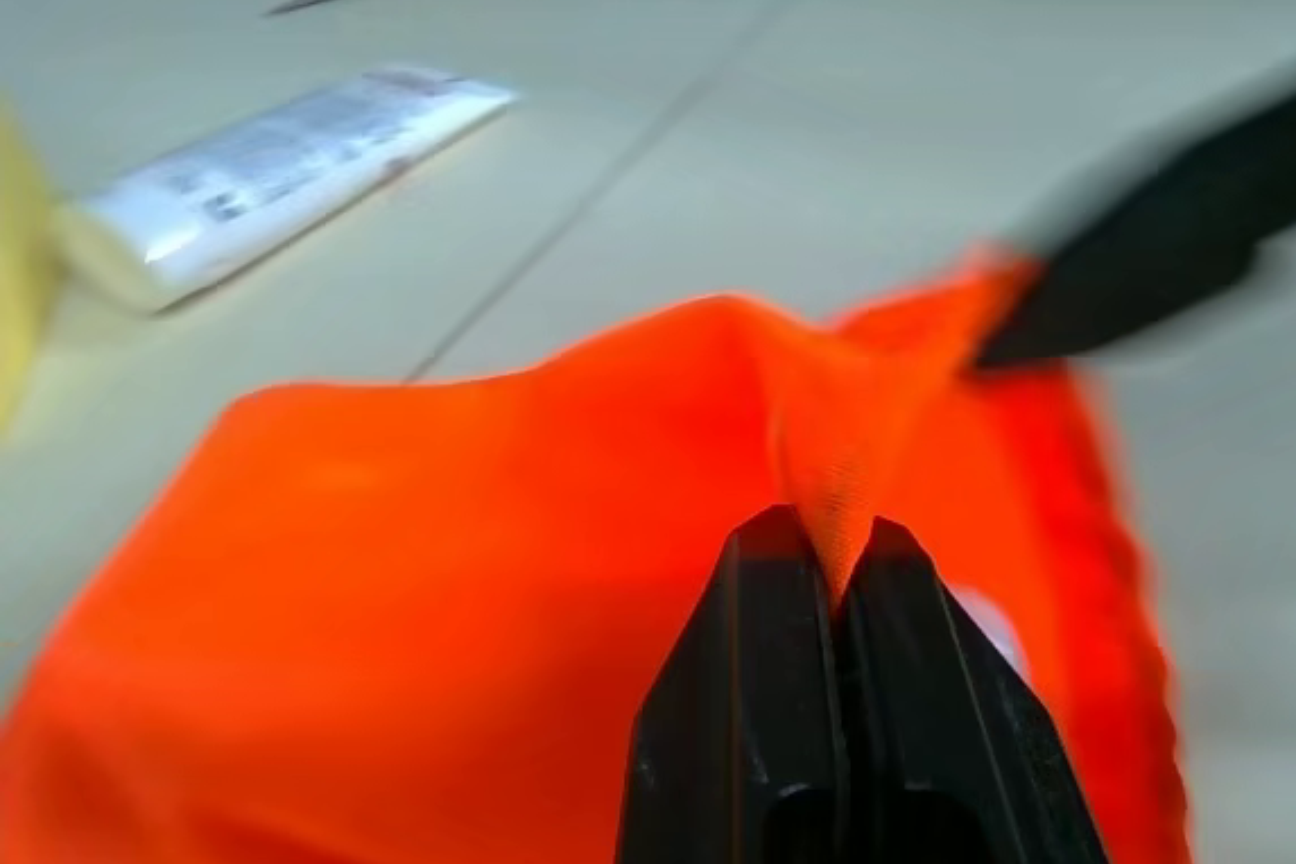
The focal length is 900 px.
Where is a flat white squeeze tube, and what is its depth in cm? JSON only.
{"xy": [272, 159], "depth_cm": 28.1}
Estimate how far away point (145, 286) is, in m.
0.257
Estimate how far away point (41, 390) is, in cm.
24.0
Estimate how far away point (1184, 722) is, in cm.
16.9
